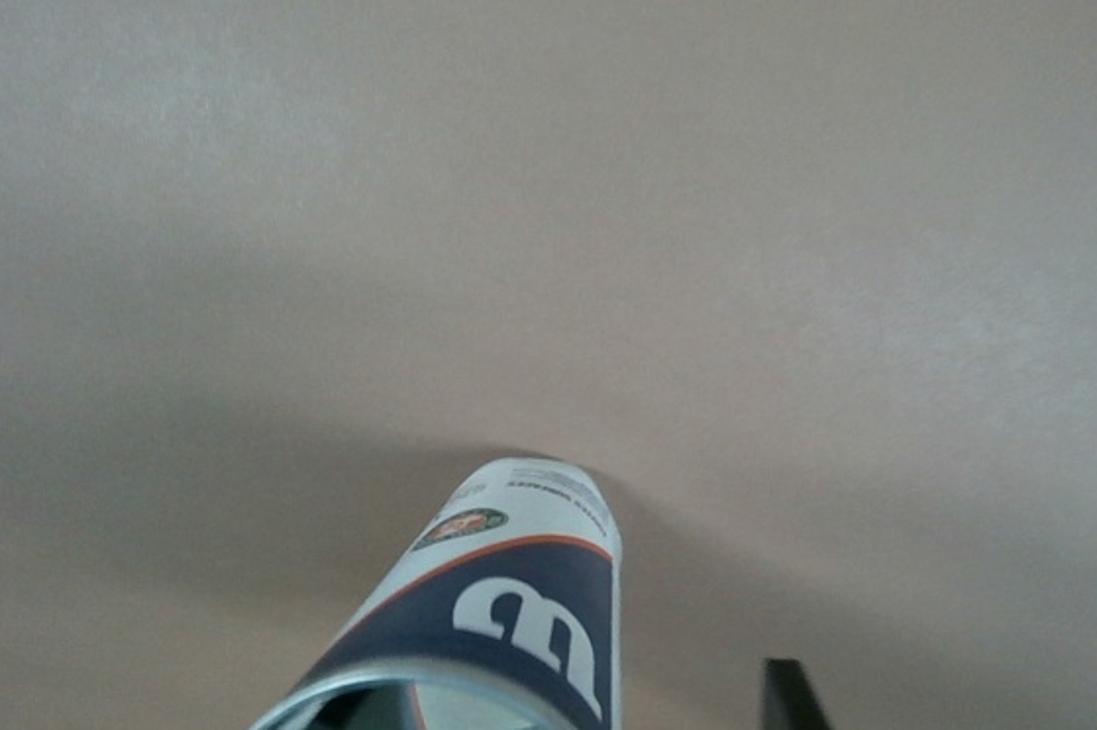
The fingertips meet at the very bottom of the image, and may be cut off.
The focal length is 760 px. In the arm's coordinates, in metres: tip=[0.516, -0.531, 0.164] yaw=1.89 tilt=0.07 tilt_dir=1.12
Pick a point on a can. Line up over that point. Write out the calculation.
Can: at (491, 623)
Where the gripper would land: (582, 713)
Gap right in the picture ≈ -0.016 m
Gap up in the picture ≈ 0.028 m
Picture right, in the arm's axes = (cos(yaw), sin(yaw)) = (cos(1.89), sin(1.89)) = (-0.314, 0.949)
Picture up, in the arm's axes = (-sin(yaw), cos(yaw)) = (-0.949, -0.314)
Move = gap right · picture right + gap up · picture up = -0.016 · (-0.314, 0.949) + 0.028 · (-0.949, -0.314) = (-0.022, -0.024) m
New position = tip + move = (0.516, -0.531) + (-0.022, -0.024) = (0.494, -0.555) m
Length of the move = √((-0.022)² + (-0.024)²) = 0.033 m
Already lined up (within 0.02 m)? 0.033 ≥ 0.02, so no
